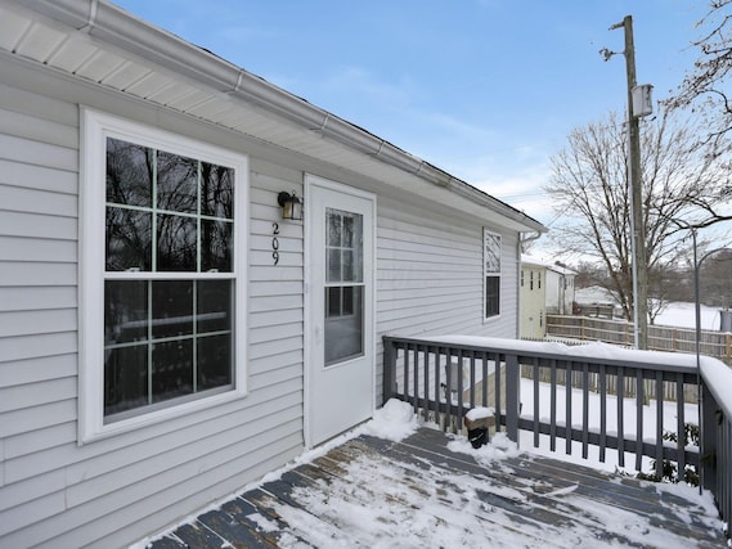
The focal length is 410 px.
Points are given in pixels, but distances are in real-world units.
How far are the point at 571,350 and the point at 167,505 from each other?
121 inches

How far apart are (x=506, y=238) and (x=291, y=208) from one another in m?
6.39

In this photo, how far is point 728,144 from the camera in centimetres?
510

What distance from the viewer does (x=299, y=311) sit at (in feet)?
10.8

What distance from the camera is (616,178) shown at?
14.5m

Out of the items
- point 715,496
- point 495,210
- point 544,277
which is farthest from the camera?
point 544,277

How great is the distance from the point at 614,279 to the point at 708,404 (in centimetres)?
1437

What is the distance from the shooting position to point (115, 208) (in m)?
2.12

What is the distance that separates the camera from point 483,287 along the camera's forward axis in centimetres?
718

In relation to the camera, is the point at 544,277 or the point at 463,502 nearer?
the point at 463,502

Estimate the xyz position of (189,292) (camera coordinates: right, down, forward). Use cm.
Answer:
(-108, 11, 249)

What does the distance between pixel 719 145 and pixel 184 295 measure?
6.42m

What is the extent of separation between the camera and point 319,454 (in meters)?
3.28

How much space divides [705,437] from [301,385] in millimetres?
2815

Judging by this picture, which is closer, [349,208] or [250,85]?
[250,85]

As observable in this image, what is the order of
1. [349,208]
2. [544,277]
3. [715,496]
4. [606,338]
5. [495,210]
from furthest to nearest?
[544,277]
[606,338]
[495,210]
[349,208]
[715,496]

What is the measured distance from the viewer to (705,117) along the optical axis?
5.28m

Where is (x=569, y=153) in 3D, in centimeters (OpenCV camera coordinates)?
(770, -459, 1554)

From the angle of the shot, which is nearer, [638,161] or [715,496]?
[715,496]

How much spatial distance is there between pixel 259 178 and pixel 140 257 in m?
1.04

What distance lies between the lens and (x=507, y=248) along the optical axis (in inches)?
335

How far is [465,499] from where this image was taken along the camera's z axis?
2.65m

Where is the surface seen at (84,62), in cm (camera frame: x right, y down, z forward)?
(-126, -95, 180)
